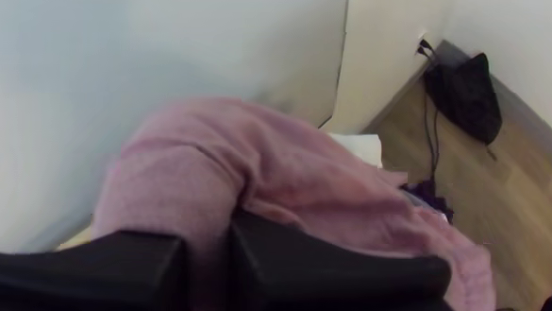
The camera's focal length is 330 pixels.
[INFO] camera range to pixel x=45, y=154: 277 mm
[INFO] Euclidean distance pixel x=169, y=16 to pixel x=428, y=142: 1293 mm
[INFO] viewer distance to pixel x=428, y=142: 1315 mm
